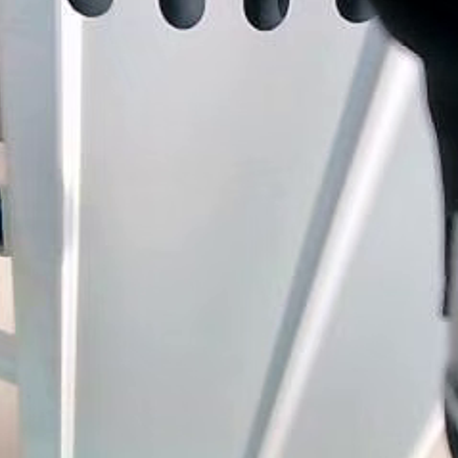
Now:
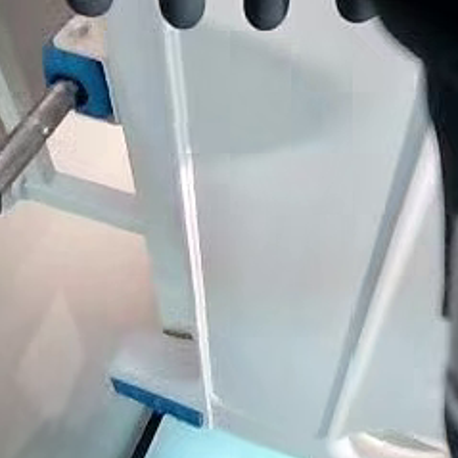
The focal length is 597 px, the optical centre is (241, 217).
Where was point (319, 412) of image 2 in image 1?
out of view
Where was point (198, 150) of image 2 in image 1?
[86, 280]
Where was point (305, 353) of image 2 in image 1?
out of view
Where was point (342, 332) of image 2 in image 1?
out of view
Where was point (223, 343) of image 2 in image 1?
out of view
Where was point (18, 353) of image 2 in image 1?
out of view
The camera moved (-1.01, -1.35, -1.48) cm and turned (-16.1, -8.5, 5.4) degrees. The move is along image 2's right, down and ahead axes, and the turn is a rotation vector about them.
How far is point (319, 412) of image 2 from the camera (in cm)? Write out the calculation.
Match in image 1: out of view, so can't triangulate
Estimated depth ~ 50.8 cm
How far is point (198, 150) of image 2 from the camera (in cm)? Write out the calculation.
Match in image 1: (86, 280)
Lens distortion: small
Corrected for the turn = (86, 280) rotated by (16.1, 8.5, -5.4) degrees = (176, 121)
Shift in y = 121 - 150 = -29 px
Pixels from centre = 121 - 217 = -96 px
Depth = (focal length * move down - pixels from centre * move ahead) / shift = (597 * (-1.35) - (-96) * (-1.48)) / (-29) = (-805.95 - 142.08) / (-29) = -948.03 / (-29) = 32.7 cm
